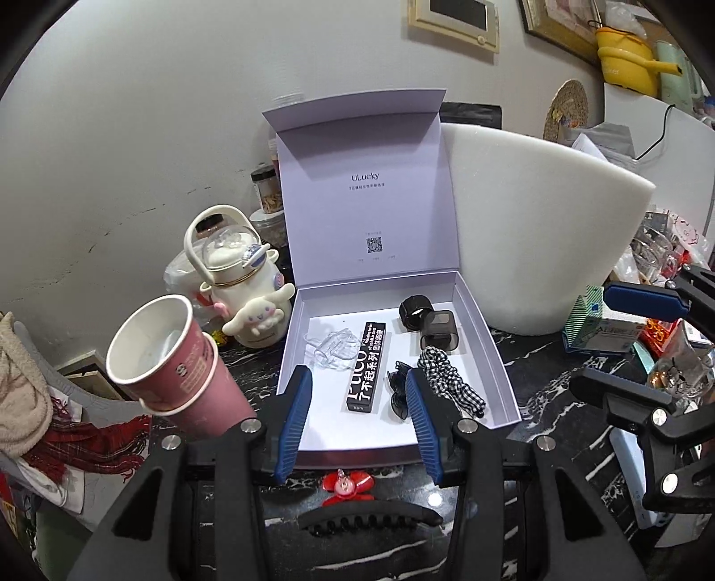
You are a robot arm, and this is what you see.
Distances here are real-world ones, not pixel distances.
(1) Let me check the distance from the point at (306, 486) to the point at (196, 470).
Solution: 209 millimeters
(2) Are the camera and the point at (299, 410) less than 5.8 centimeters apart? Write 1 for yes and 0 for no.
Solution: 0
